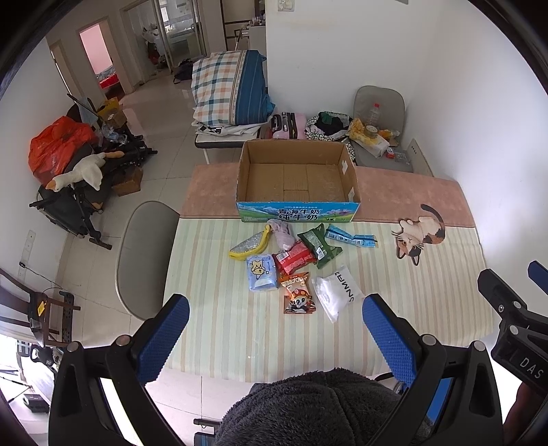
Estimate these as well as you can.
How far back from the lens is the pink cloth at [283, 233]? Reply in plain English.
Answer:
The pink cloth at [283, 233] sits 56.8 centimetres from the camera.
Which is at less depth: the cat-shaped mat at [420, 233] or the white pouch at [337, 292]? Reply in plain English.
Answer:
Of the cat-shaped mat at [420, 233] and the white pouch at [337, 292], the shallower in depth is the white pouch.
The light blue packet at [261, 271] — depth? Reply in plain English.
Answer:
The estimated depth of the light blue packet at [261, 271] from the camera is 53.4 centimetres.
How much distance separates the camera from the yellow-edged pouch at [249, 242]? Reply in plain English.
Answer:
Relative to the camera, the yellow-edged pouch at [249, 242] sits at a depth of 56.3 centimetres.
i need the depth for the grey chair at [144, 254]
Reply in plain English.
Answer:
The distance from the camera to the grey chair at [144, 254] is 50.8 centimetres.
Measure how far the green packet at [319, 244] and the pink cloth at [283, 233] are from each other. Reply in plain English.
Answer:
The distance from the green packet at [319, 244] to the pink cloth at [283, 233] is 10.0 centimetres.
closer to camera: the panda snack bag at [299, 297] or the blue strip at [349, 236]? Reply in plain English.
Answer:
Checking the panda snack bag at [299, 297] against the blue strip at [349, 236], the one with less depth is the panda snack bag.
